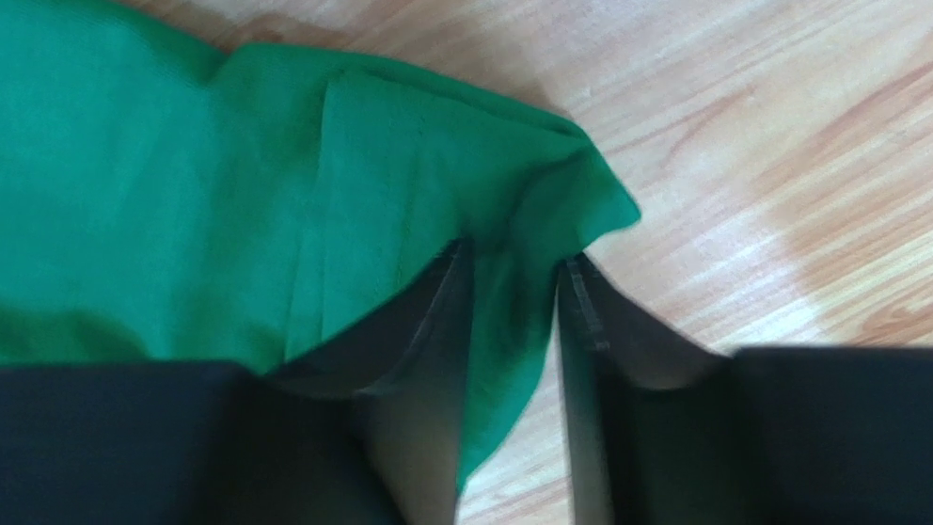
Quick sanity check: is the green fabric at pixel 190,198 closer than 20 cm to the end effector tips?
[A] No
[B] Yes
B

